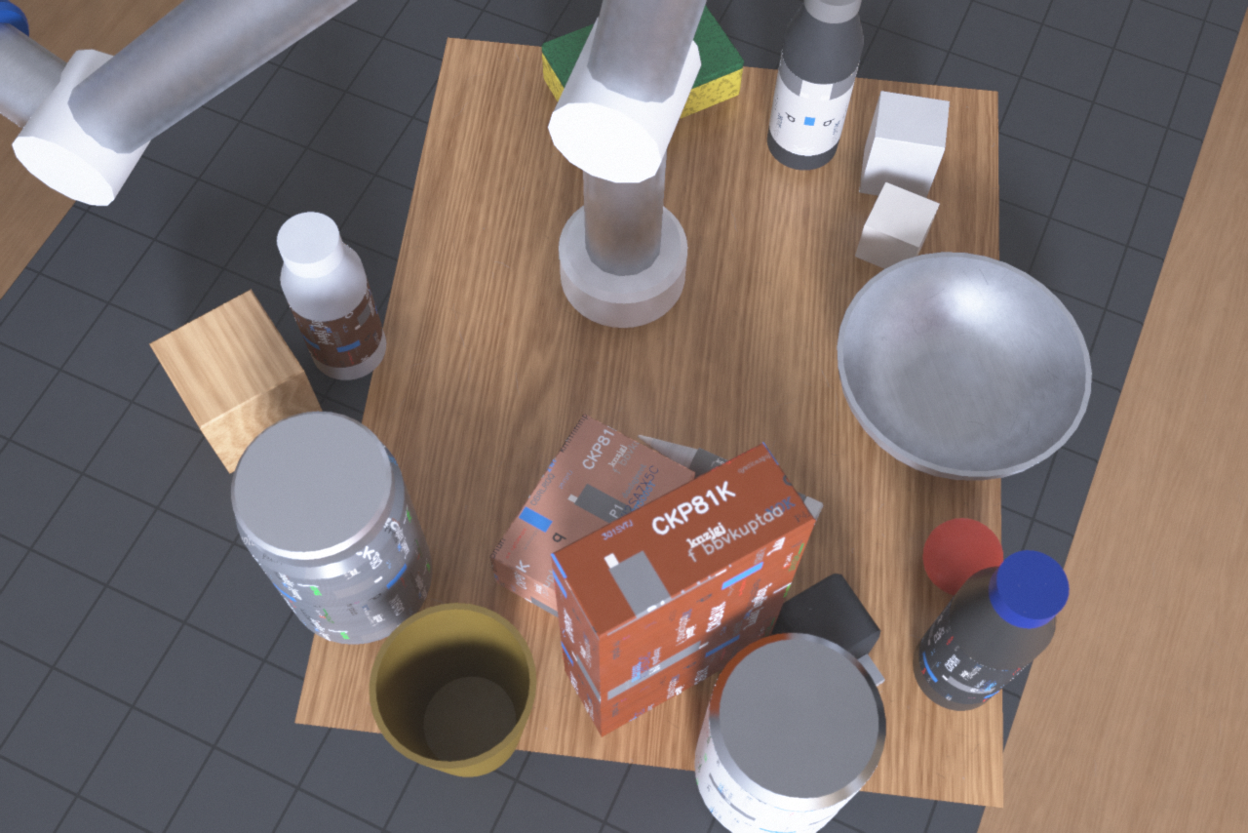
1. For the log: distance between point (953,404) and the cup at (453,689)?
31.0 centimetres
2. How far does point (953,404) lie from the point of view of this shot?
72.6 centimetres
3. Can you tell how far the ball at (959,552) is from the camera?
65.3 centimetres
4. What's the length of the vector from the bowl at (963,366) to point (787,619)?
19.7 centimetres
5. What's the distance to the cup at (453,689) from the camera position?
65.6 centimetres
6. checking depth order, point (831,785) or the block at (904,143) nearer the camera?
Point (831,785)
